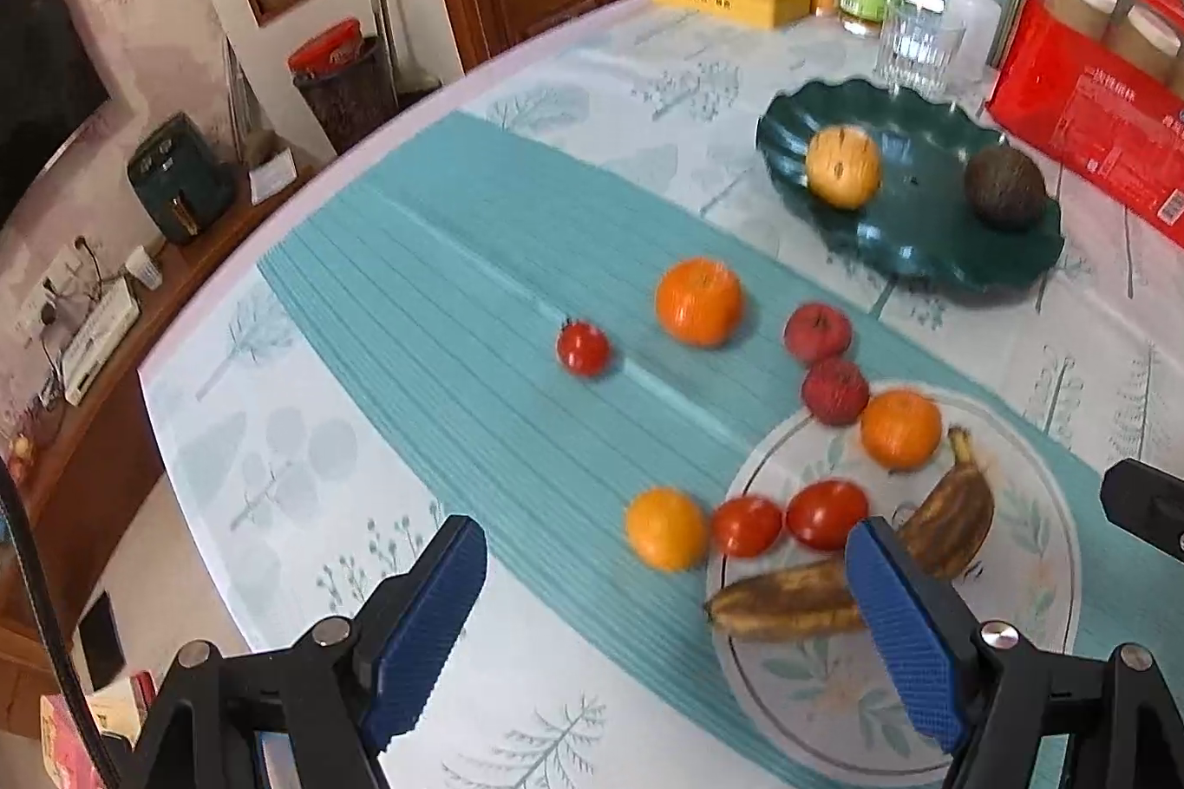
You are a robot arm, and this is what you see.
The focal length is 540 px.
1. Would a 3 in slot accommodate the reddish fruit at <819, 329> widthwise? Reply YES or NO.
YES.
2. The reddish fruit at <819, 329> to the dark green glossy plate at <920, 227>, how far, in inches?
5.5 in.
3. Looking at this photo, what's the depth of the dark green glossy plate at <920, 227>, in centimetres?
32.0 cm.
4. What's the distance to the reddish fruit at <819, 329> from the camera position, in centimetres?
25.6 cm.
